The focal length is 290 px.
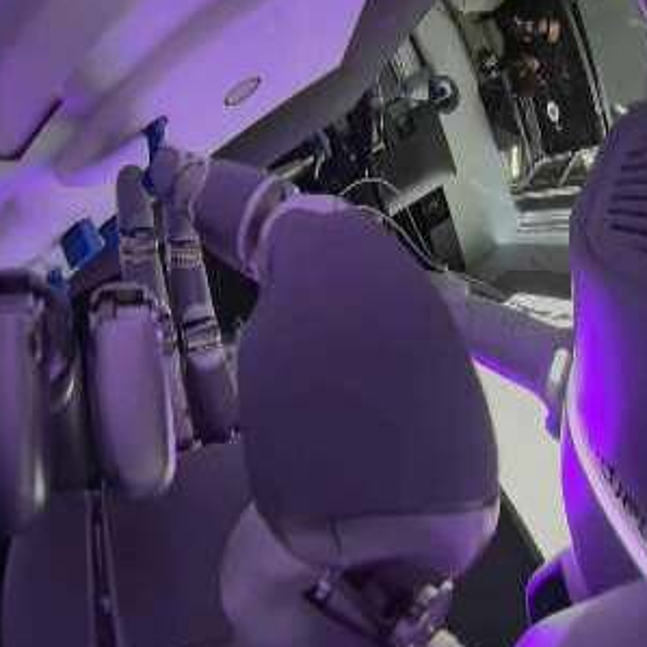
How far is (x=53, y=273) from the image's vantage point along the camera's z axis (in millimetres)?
141

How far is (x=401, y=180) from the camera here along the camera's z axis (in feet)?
4.849

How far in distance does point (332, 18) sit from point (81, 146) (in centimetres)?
13.2

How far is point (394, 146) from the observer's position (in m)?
1.444

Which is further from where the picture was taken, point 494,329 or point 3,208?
point 494,329

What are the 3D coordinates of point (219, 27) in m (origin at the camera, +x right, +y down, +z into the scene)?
(-0.030, -0.078, 0.071)

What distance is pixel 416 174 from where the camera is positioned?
1.477 m

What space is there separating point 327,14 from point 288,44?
2.4cm

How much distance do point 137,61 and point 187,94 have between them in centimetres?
3.9

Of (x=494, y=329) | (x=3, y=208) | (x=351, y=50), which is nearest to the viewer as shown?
(x=3, y=208)

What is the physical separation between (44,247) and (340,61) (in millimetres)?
247

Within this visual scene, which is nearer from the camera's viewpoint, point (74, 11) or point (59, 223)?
point (74, 11)

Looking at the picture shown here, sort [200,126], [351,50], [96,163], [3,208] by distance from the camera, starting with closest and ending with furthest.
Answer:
[3,208]
[96,163]
[200,126]
[351,50]

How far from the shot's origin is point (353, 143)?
0.680 m

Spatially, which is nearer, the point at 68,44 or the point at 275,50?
the point at 68,44

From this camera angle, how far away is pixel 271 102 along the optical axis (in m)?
0.187

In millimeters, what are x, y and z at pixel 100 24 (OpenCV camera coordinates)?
(-37, -42, 29)

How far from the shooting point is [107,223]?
0.154m

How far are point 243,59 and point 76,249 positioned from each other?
0.126 meters

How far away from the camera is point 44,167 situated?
2.50 inches

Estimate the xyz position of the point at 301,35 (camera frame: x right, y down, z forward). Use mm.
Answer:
(-5, -116, 118)

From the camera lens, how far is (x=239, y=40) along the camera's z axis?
86 mm

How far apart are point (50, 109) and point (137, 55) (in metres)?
0.034
